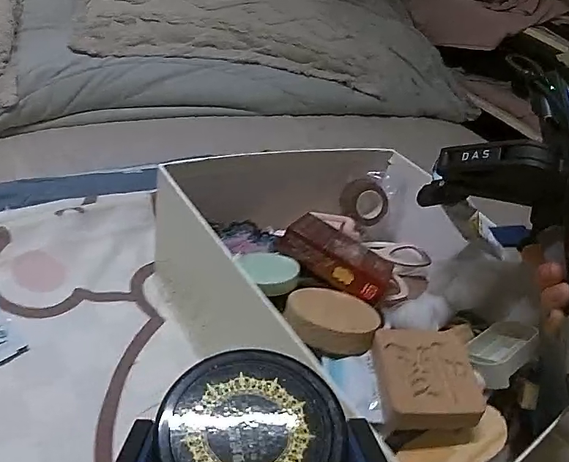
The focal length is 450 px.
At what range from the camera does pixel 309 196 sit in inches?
17.37

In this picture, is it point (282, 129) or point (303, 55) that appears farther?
point (303, 55)

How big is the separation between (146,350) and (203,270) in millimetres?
82

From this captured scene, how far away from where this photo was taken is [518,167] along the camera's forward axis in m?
0.226

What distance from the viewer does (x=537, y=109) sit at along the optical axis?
250 millimetres

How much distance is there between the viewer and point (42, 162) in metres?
0.544

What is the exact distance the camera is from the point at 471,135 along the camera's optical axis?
113.4cm

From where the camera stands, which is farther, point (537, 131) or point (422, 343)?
point (537, 131)

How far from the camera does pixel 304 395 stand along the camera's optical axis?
0.345 ft

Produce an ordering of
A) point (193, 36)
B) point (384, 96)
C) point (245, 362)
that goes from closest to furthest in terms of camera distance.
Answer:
1. point (245, 362)
2. point (193, 36)
3. point (384, 96)

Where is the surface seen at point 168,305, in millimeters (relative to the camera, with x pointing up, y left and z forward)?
(-61, 96, 360)

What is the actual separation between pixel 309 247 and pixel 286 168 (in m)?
0.099

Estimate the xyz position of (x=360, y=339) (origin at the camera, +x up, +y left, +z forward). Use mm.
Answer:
(-68, -49, 280)

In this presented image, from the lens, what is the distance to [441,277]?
0.340 metres

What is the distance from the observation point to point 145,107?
0.723 meters

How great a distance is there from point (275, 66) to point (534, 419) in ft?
2.503

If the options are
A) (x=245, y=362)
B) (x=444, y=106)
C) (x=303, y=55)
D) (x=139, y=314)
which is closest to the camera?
(x=245, y=362)

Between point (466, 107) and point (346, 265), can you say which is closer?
point (346, 265)

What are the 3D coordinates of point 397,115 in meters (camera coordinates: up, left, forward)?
(0.289, -0.275, 1.060)

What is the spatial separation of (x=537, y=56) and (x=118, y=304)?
4.062ft

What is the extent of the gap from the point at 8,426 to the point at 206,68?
0.689 m

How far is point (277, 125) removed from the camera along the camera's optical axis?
817 mm

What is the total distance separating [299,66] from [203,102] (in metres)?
0.228
